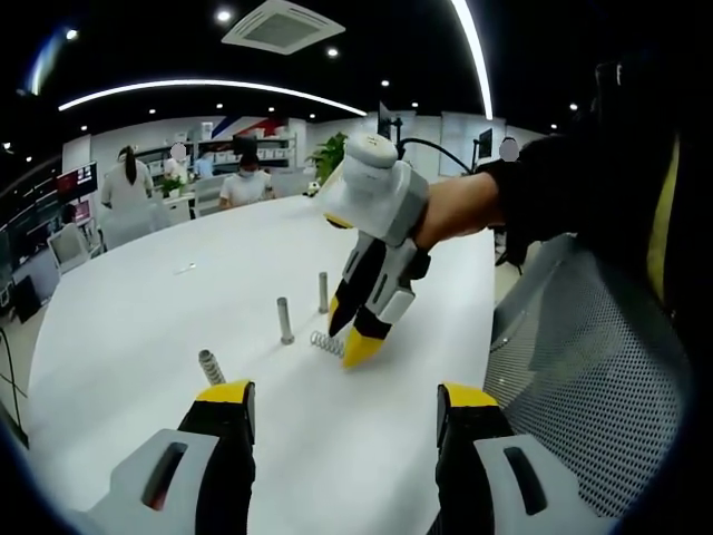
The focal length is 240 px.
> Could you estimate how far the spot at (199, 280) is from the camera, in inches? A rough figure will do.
16 in.
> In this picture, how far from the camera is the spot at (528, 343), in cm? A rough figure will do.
20 cm.
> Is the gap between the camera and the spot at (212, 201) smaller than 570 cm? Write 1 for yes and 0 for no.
1
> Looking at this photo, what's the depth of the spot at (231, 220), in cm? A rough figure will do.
86 cm.
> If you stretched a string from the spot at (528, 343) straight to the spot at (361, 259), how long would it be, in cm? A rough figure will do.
21 cm.
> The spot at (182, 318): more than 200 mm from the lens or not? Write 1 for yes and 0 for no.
1
